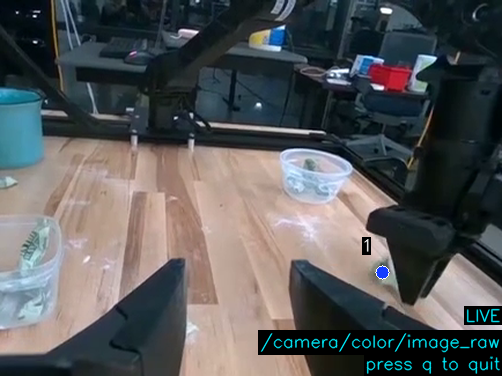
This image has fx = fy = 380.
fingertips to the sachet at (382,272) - 35 cm
